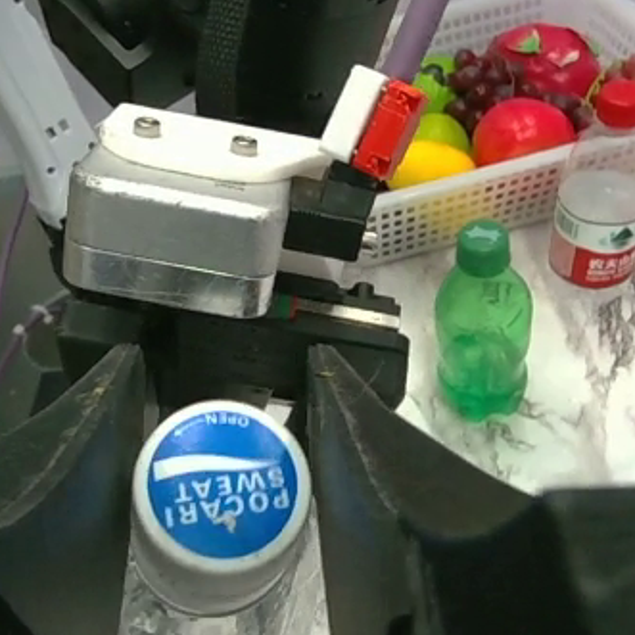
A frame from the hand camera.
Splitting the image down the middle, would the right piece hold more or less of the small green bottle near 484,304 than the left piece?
more

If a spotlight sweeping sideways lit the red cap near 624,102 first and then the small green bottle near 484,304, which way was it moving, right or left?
left

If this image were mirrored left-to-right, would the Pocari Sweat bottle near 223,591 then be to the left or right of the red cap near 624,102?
right

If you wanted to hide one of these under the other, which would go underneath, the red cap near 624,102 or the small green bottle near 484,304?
the red cap

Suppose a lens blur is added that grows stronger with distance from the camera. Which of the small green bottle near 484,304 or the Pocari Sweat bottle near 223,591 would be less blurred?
the Pocari Sweat bottle

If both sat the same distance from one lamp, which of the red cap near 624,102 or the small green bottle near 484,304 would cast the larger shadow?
the small green bottle

